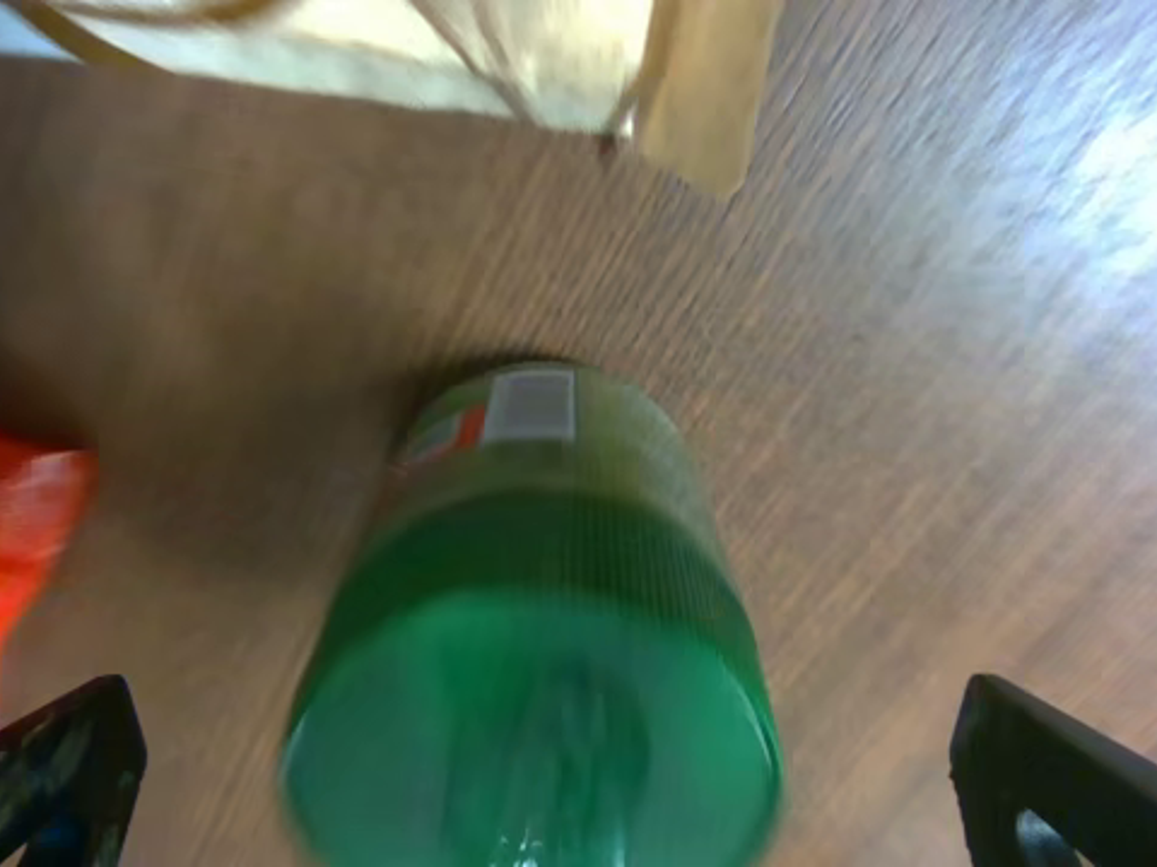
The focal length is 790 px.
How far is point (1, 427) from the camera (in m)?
0.170
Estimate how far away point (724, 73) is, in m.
0.119
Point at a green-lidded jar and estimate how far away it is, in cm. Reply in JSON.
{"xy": [531, 723], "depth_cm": 9.3}
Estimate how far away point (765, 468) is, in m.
0.173
